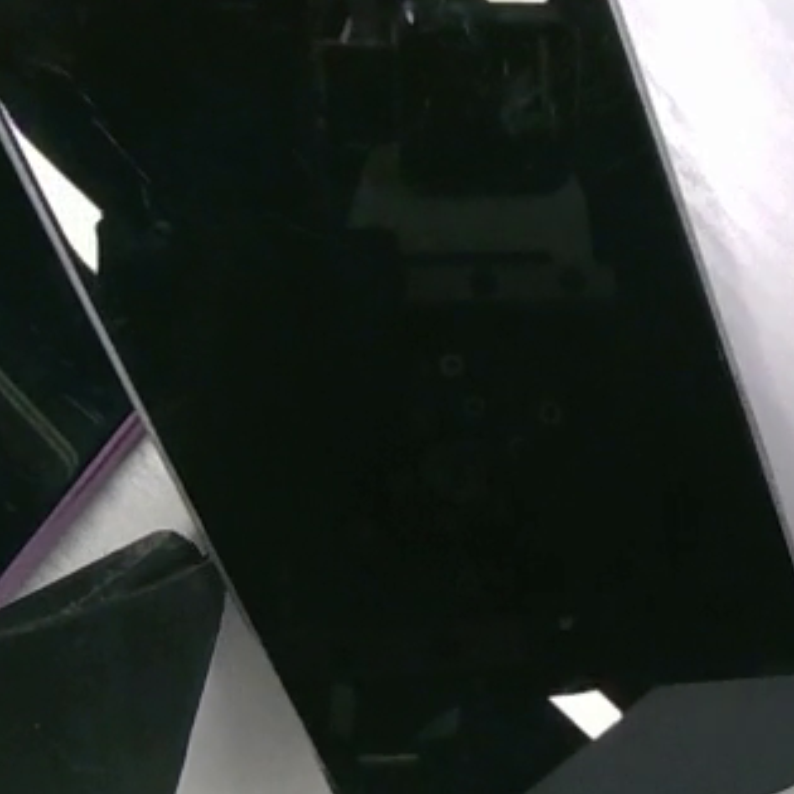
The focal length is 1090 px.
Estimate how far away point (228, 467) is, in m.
0.141
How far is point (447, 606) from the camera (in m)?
0.149
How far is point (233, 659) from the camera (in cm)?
15.7
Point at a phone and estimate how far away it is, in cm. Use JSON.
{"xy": [283, 21], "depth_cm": 12.9}
